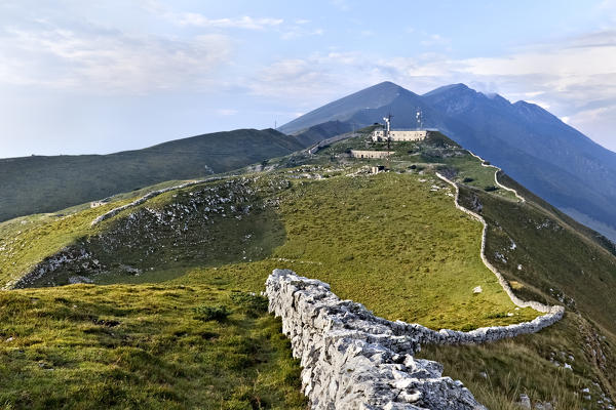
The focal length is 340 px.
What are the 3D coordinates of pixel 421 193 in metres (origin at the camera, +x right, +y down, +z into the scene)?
(26.00, -2.71, 77.44)

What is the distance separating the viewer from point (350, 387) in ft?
31.5

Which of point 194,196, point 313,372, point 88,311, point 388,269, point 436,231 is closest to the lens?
point 313,372

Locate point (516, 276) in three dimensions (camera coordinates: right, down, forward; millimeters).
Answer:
(28116, 9602, 45469)

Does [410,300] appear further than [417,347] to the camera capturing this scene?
Yes

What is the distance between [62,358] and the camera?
46.6 feet

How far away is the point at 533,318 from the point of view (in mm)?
30312

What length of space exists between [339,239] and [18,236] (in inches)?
2237

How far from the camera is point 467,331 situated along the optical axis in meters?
25.7

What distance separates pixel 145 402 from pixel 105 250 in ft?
159

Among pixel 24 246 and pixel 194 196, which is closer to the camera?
pixel 24 246

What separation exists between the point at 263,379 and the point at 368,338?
20.1 feet

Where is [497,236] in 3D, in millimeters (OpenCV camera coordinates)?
(31535, 5213, 56250)

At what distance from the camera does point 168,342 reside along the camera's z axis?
1848cm

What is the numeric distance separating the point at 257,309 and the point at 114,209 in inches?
1937

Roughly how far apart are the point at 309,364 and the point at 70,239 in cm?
5233

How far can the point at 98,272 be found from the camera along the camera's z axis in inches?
1940

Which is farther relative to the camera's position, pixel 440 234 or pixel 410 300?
pixel 440 234

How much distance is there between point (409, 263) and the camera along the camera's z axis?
162 feet

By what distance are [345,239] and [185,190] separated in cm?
3709

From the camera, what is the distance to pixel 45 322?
18031 mm

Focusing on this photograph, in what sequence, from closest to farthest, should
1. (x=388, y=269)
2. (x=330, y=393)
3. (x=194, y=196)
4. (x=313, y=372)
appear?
1. (x=330, y=393)
2. (x=313, y=372)
3. (x=388, y=269)
4. (x=194, y=196)

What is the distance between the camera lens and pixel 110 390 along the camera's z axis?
1235 cm
